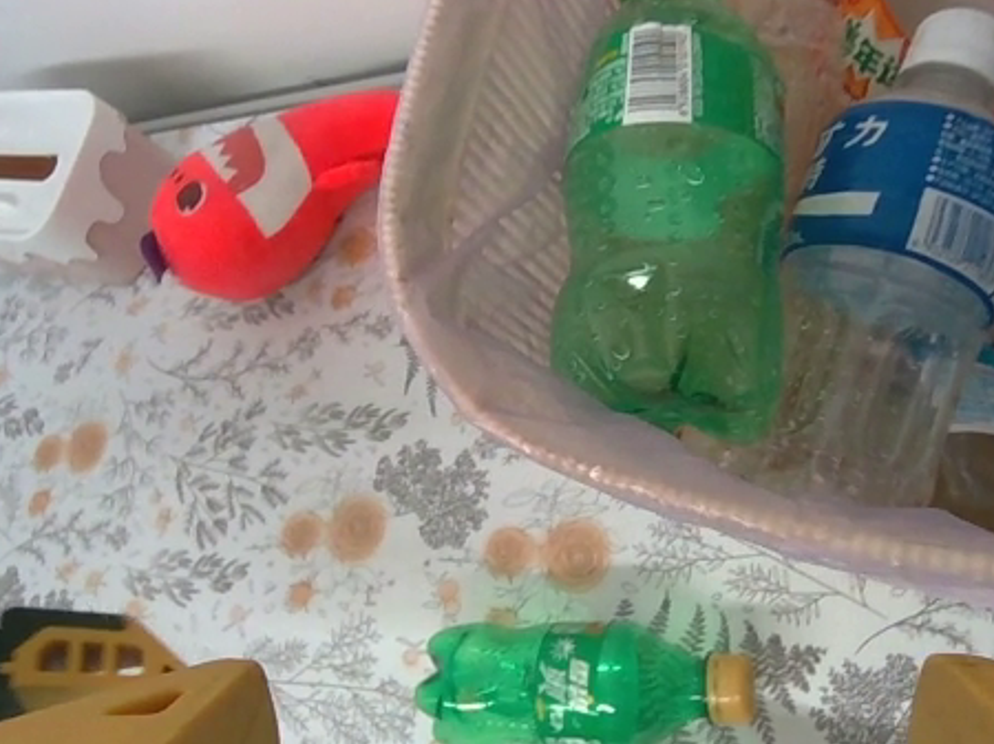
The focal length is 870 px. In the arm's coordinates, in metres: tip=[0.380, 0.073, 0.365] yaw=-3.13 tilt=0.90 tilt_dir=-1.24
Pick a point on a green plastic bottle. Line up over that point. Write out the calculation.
Green plastic bottle: at (665, 330)
Where the gripper would land: (872, 722)
Offset right in the image ≈ -0.014 m
Offset up in the image ≈ 0.084 m
Image right, in the arm's axes = (cos(yaw), sin(yaw)) = (cos(-3.13), sin(-3.13)) = (-1.000, -0.012)
Image up, in the arm's axes = (-sin(yaw), cos(yaw)) = (0.012, -1.000)
Move = offset right * image right + offset up * image up = -0.014 * (-1.000, -0.012) + 0.084 * (0.012, -1.000) = (0.015, -0.084) m
Goal = tip + move = (0.380, 0.073) + (0.015, -0.084) = (0.395, -0.011) m
Distance to move = sqrt(0.015^2 + (-0.084)^2) = 0.085 m
Already lined up (within 0.02 m)? 0.085 >= 0.02, so no
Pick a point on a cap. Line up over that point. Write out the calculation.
Cap: at (970, 38)
Where the gripper would land: (872, 722)
Offset right in the image ≈ 0.067 m
Offset up in the image ≈ 0.183 m
Image right, in the arm's axes = (cos(yaw), sin(yaw)) = (cos(-3.13), sin(-3.13)) = (-1.000, -0.012)
Image up, in the arm's axes = (-sin(yaw), cos(yaw)) = (0.012, -1.000)
Move = offset right * image right + offset up * image up = 0.067 * (-1.000, -0.012) + 0.183 * (0.012, -1.000) = (-0.065, -0.184) m
Goal = tip + move = (0.380, 0.073) + (-0.065, -0.184) = (0.315, -0.111) m
Distance to move = sqrt((-0.065)^2 + (-0.184)^2) = 0.195 m
Already lined up (within 0.02 m)? 0.195 >= 0.02, so no
